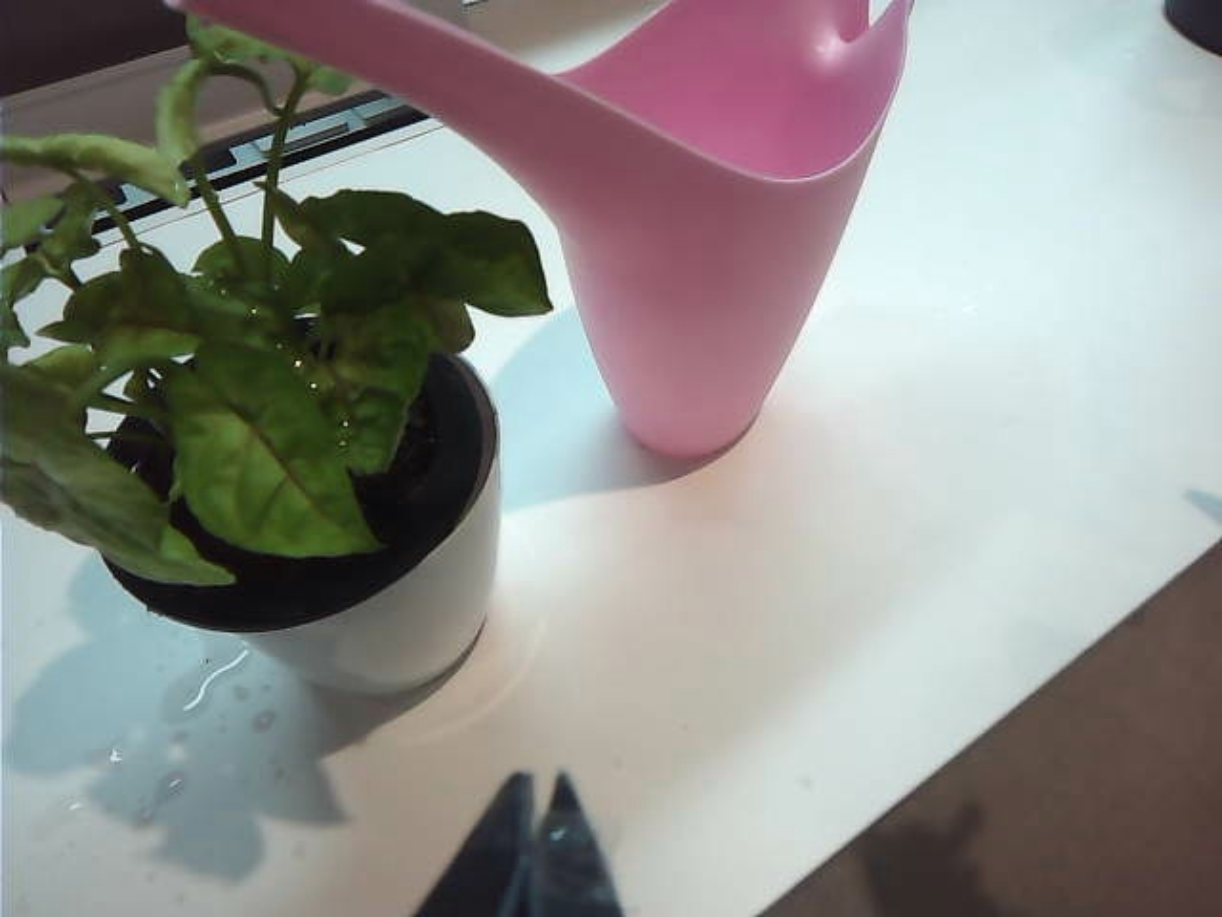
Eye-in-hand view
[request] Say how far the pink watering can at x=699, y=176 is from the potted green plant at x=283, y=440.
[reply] approx. 0.153 m
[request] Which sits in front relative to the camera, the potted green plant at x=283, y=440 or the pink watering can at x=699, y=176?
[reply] the potted green plant
